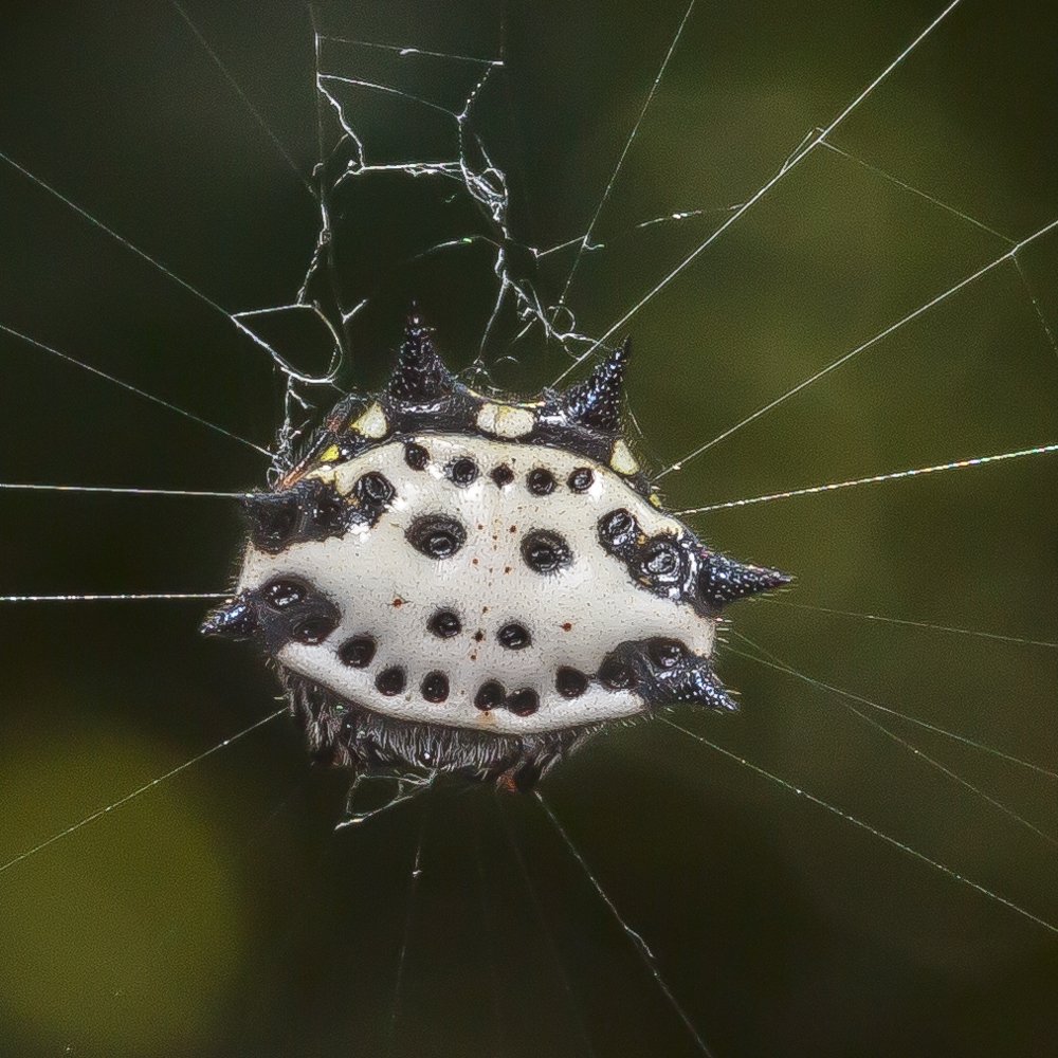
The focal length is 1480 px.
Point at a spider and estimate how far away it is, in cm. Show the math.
Position in the image: (477, 577)
Endpoints: (244, 568), (786, 581)
Size in pixels = sqrt((786 - 244)^2 + (581 - 568)^2) = 542 px
Real size: about 1.0 cm
Distance from the camera = focal length * real size / size in pixels = 1480 * 1.0 / 542 = 2.7 cm
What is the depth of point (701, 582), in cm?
2.8
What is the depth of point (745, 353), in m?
0.035
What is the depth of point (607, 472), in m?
0.027
